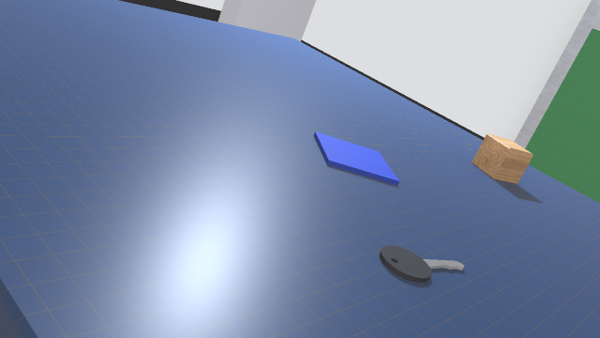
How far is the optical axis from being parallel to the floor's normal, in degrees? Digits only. 70
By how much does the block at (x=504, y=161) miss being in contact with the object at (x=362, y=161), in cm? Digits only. 14
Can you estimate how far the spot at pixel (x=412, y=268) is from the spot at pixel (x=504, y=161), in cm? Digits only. 27
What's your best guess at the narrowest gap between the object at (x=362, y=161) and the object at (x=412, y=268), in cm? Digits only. 10
